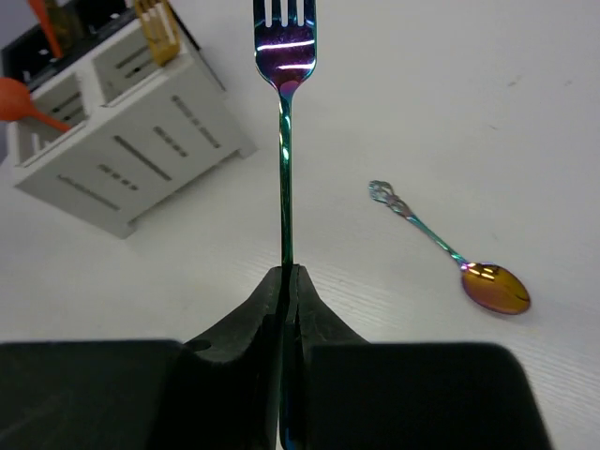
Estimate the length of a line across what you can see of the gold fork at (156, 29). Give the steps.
True span ≈ 2.5 cm
Edges: (145, 34), (176, 23)
Apparent span = √((176 − 145)² + (34 − 23)²) = 33 px
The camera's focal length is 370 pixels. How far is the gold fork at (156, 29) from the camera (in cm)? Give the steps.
Distance = focal length × true span / apparent span = 370 × 2.5 / 33 = 28.0 cm
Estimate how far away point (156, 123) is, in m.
0.326
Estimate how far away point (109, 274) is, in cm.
40.8
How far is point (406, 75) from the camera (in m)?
0.388
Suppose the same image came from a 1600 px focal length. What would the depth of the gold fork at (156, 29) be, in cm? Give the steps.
Distance = focal length × true span / apparent span = 1600 × 2.5 / 33 = 121.2 cm
